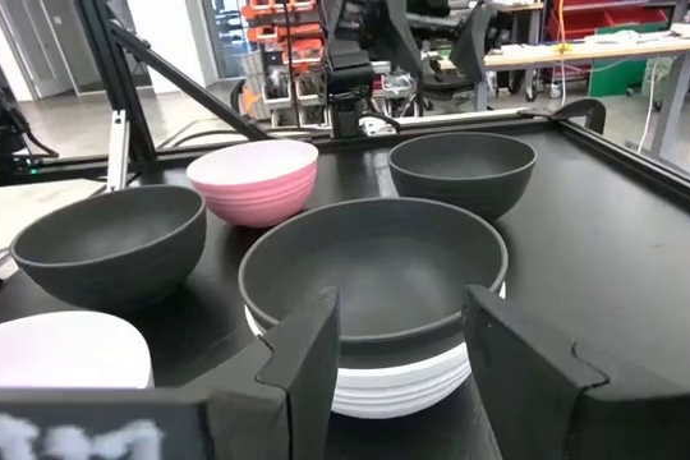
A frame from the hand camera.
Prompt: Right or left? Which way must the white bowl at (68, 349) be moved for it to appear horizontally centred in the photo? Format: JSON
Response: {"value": "right"}

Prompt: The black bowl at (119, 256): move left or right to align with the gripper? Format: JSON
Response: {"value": "right"}

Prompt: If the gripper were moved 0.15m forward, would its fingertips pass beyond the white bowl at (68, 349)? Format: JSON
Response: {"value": true}

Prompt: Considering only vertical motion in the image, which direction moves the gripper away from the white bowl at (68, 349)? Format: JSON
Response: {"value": "up"}

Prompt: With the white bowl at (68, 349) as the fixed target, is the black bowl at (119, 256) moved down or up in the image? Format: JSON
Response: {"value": "down"}

